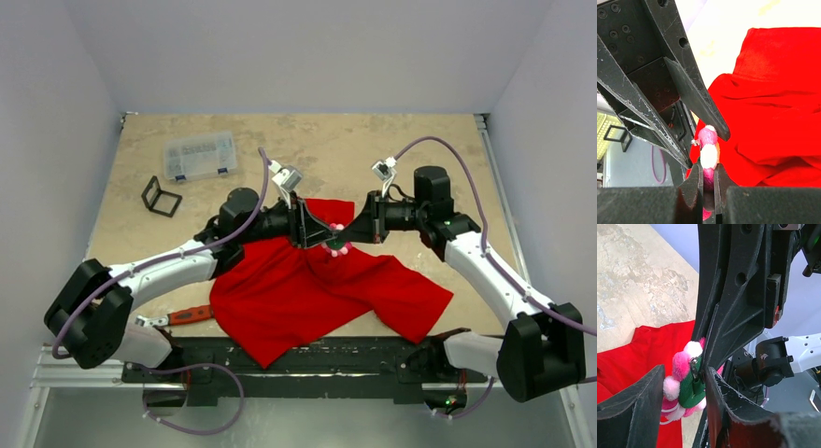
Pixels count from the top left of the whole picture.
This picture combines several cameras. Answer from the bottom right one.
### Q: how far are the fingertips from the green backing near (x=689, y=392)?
0.7 in, roughly.

